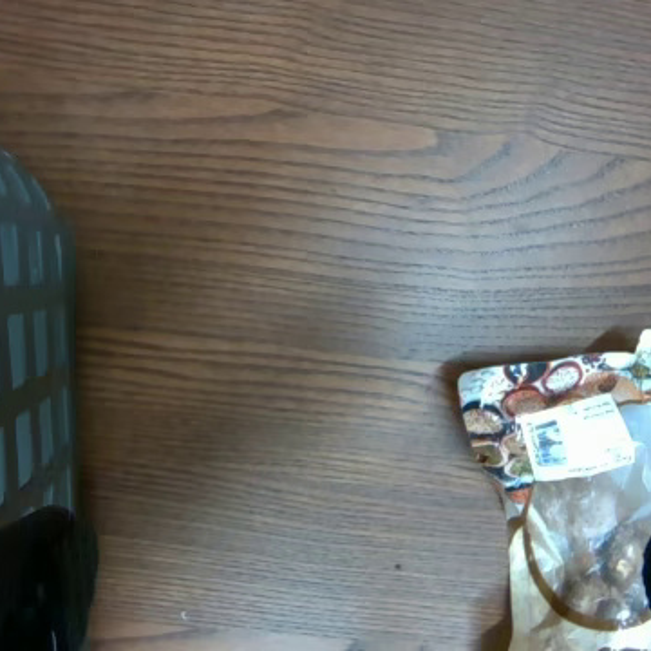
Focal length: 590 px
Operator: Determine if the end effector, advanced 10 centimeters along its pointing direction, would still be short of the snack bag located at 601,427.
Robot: yes
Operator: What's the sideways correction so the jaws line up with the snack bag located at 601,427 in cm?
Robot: 11.5 centimeters to the right
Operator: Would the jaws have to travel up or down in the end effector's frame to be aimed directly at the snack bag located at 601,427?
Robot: down
